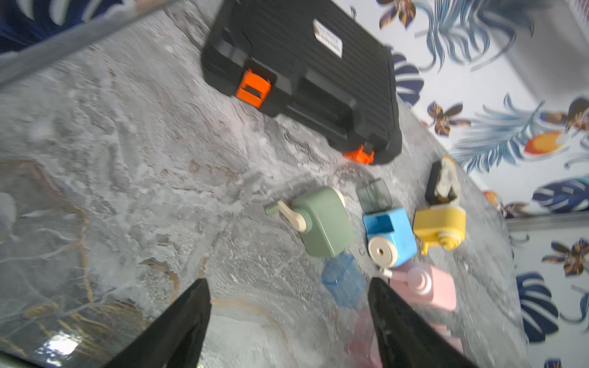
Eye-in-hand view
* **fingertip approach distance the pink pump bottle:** 0.146 metres.
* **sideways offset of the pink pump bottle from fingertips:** Right 0.202 metres.
